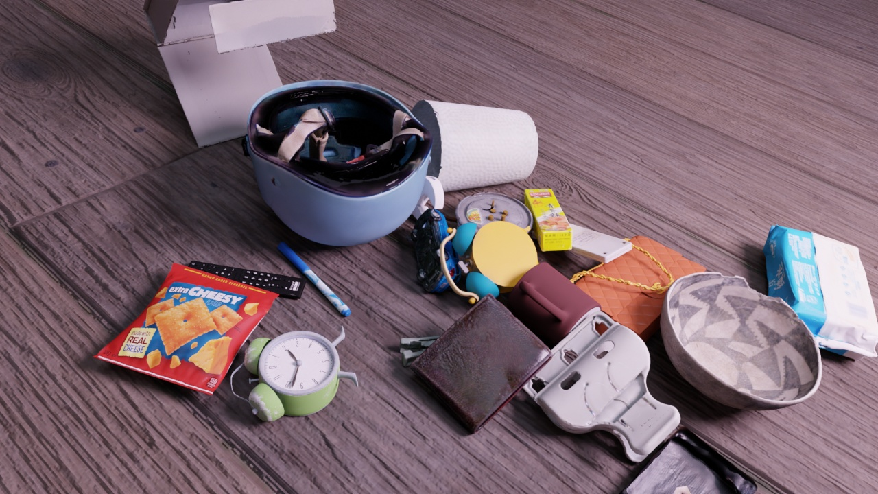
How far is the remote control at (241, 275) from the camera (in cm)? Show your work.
Edges: (187, 265), (305, 284)
Actual span parallel to the image plane ~ 14.1 cm
Apparent span = sqrt((305 - 187)**2 + (284 - 265)**2) = 120 px
Focal length ~ 630 px
Distance = focal length * actual span / apparent span = 630 * 14.1 / 120 = 74.0 cm
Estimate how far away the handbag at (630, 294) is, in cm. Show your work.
Edges: (574, 274), (650, 336)
Actual span parallel to the image plane ~ 12.4 cm
Apparent span = sqrt((650 - 574)**2 + (336 - 274)**2) = 98 px
Distance = focal length * actual span / apparent span = 630 * 12.4 / 98 = 79.7 cm
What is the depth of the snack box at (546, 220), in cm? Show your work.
Edges: (539, 188), (560, 251)
Actual span parallel to the image plane ~ 9.0 cm
Apparent span = sqrt((560 - 539)**2 + (251 - 188)**2) = 66 px
Distance = focal length * actual span / apparent span = 630 * 9.0 / 66 = 85.9 cm
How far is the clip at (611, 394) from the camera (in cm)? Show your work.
Edges: (556, 344), (659, 443)
Actual span parallel to the image plane ~ 14.8 cm
Apparent span = sqrt((659 - 556)**2 + (443 - 344)**2) = 143 px
Distance = focal length * actual span / apparent span = 630 * 14.8 / 143 = 65.2 cm
